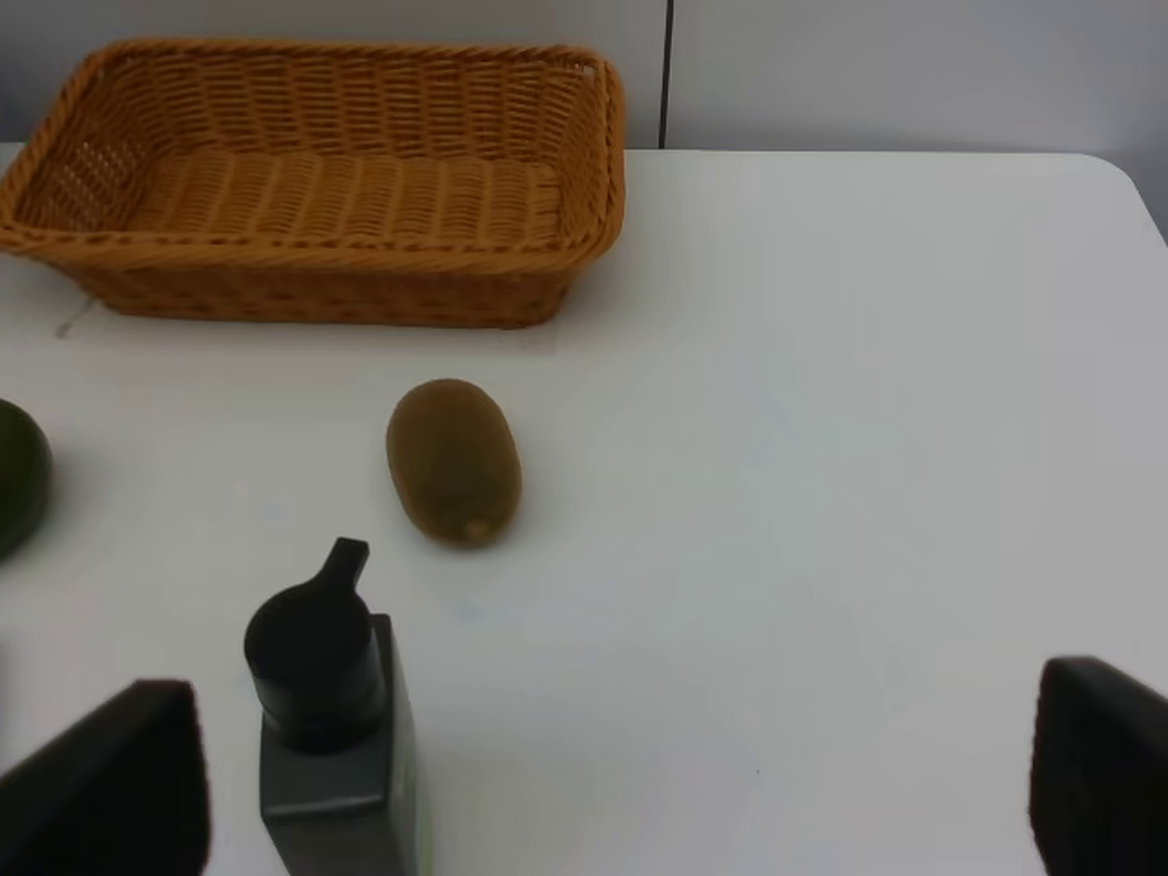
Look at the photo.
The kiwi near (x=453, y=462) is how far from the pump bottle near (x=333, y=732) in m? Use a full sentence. The straight-line distance between the pump bottle and the kiwi is 0.181 metres.
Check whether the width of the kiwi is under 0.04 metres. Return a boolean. false
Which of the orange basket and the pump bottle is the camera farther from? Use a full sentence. Between the orange basket and the pump bottle, the one lying at greater depth is the orange basket.
